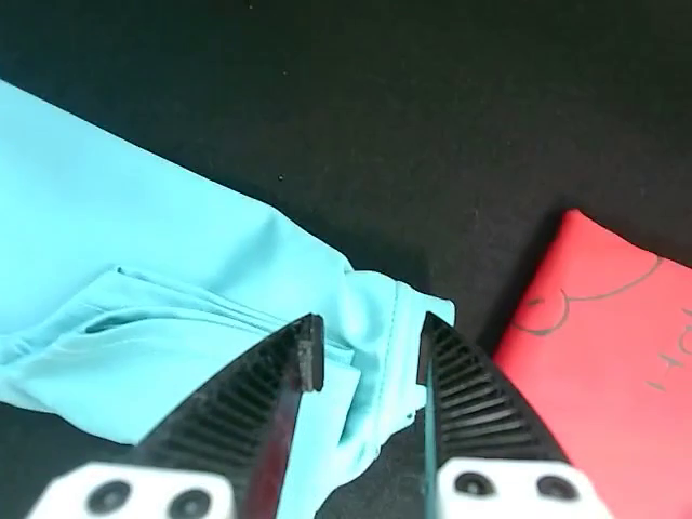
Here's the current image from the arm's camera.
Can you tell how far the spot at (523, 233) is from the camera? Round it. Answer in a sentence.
The spot at (523, 233) lies at roughly 23 cm from the camera.
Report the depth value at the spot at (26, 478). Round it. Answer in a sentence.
Relative to the camera, the spot at (26, 478) sits at a depth of 22 cm.
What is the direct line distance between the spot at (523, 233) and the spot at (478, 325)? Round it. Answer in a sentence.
Between the spot at (523, 233) and the spot at (478, 325), the distance is 5 cm.
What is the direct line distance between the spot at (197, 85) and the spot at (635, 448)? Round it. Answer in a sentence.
The estimated distance from the spot at (635, 448) to the spot at (197, 85) is 25 cm.
